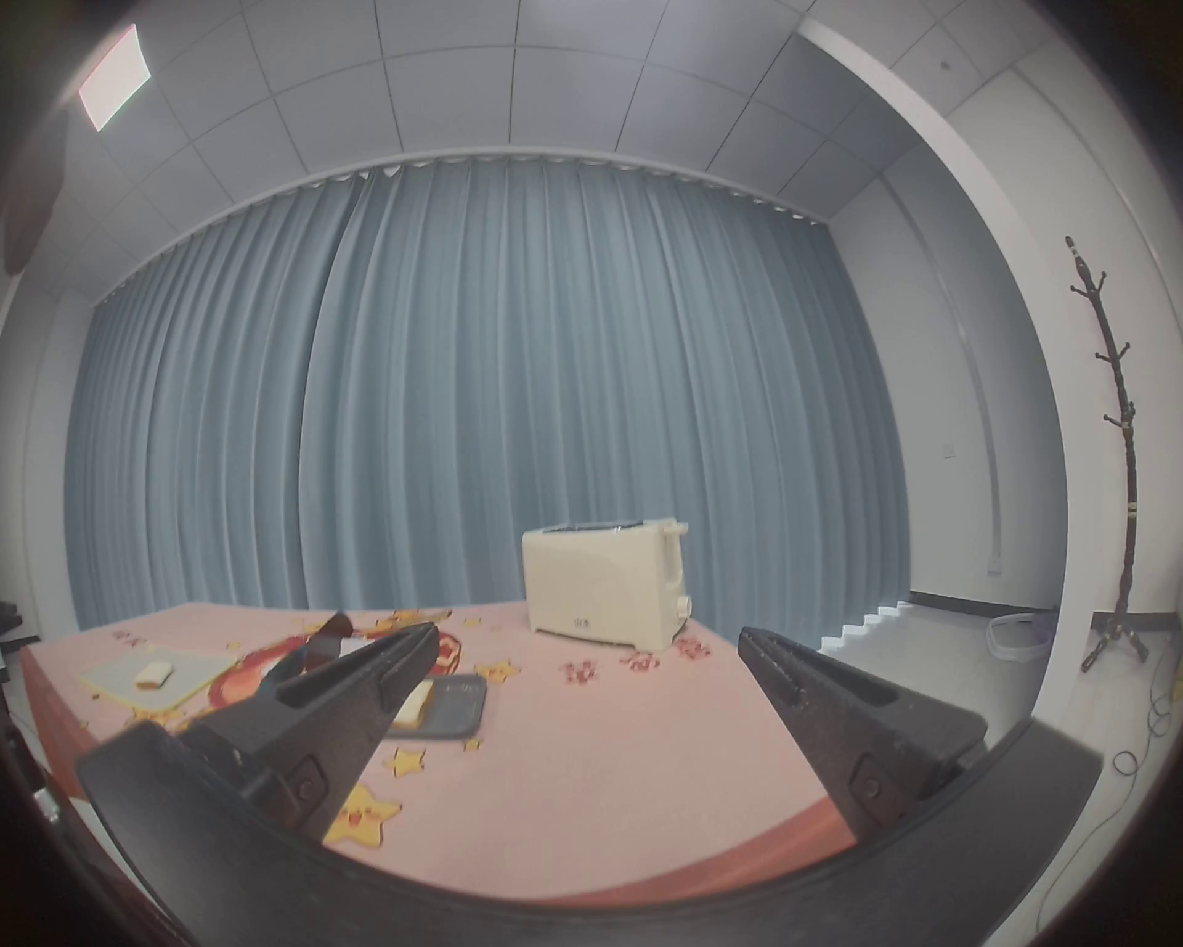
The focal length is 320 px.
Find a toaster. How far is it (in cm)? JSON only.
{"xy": [605, 583], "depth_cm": 40.5}
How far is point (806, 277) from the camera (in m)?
1.606
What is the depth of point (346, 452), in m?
1.030
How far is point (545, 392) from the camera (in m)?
1.217
